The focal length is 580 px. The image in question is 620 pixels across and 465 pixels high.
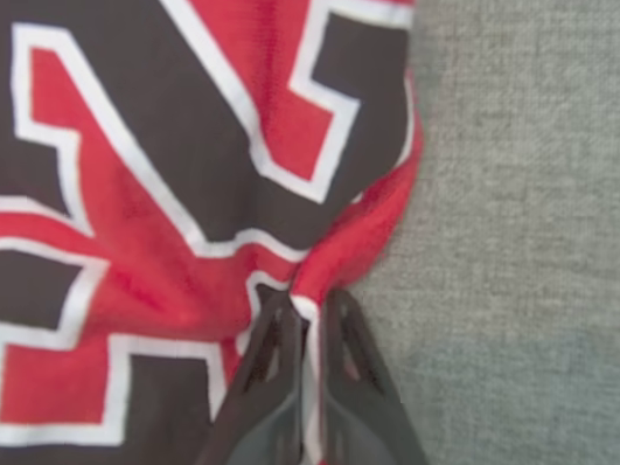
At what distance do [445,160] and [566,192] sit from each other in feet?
0.06

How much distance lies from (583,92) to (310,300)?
2.16 inches

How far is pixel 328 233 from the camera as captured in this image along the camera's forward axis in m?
0.09

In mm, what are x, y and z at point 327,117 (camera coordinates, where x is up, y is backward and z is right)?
(16, -80, 2)

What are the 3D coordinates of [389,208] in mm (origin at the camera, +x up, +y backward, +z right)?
(4, -93, 13)

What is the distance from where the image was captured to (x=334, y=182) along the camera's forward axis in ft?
0.26

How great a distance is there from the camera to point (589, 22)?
9.5cm

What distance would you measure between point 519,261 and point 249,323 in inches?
1.74

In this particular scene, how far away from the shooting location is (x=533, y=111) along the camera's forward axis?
96mm

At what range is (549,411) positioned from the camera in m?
0.09

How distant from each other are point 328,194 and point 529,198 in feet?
0.12

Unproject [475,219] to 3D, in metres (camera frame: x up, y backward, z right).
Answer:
(0.002, -0.095, 0.027)

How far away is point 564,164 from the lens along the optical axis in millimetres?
94

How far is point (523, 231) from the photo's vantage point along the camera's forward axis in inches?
3.70

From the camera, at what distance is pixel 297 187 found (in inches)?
3.14

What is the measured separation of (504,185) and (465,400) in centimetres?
3.6

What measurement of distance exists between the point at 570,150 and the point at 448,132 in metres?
0.02

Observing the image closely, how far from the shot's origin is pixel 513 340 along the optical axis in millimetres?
93
